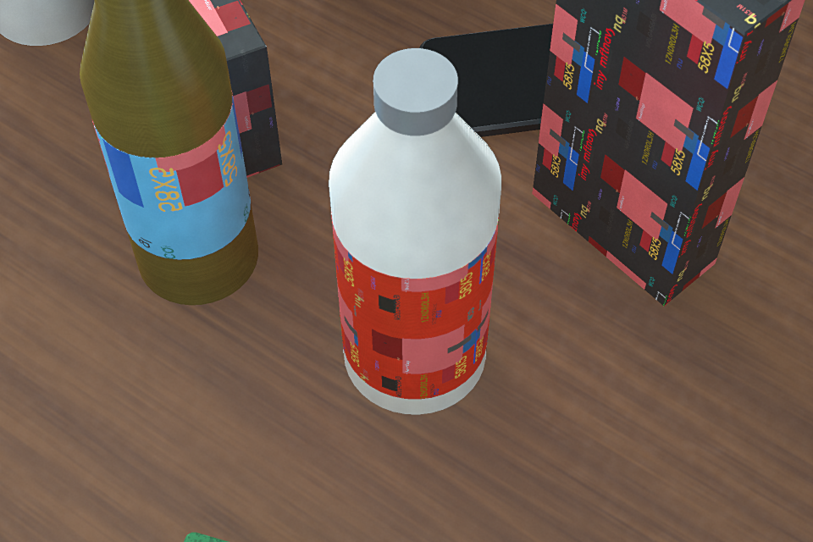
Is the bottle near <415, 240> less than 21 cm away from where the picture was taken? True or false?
false
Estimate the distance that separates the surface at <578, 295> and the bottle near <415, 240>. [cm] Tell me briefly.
17.1 cm
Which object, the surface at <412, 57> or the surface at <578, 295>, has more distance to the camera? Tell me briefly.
It would be the surface at <578, 295>.
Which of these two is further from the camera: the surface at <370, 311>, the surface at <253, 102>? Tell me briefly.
The surface at <253, 102> is the farther one.
